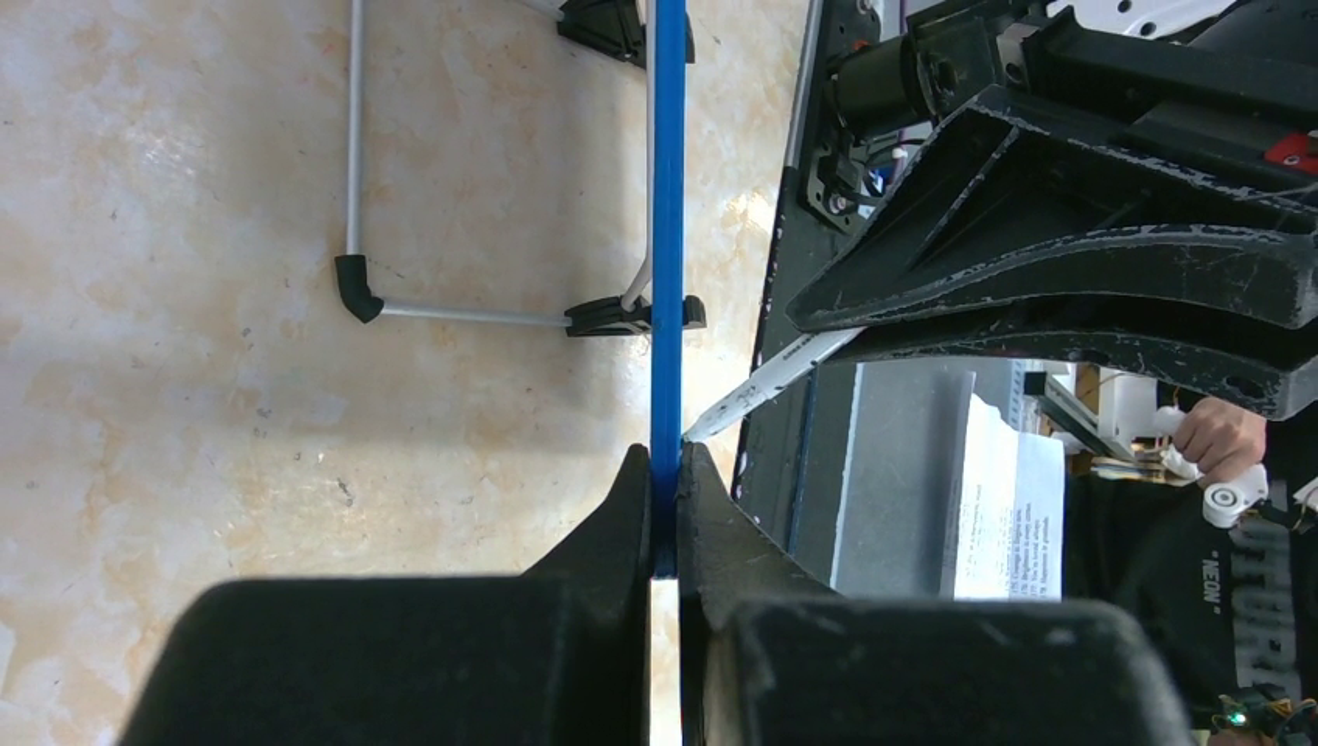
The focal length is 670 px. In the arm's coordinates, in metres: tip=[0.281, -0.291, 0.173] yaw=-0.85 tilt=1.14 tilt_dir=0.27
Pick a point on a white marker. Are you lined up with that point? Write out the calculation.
White marker: pixel (812, 348)
Going straight down, the gripper lands at: (393, 446)
Offset right in the image ≈ 0.066 m
Offset up in the image ≈ 0.031 m
Image right, in the arm's axes = (cos(yaw), sin(yaw)) = (cos(-0.85), sin(-0.85)) = (0.660, -0.751)
Image up, in the arm's axes = (-sin(yaw), cos(yaw)) = (0.751, 0.660)
Move = offset right × image right + offset up × image up = 0.066 × (0.660, -0.751) + 0.031 × (0.751, 0.660) = (0.067, -0.029) m
Goal = tip + move = (0.281, -0.291) + (0.067, -0.029) = (0.348, -0.320) m
Length of the move = √(0.067² + (-0.029)²) = 0.073 m
Lined up (within 0.02 m)? 0.073 ≥ 0.02, so no
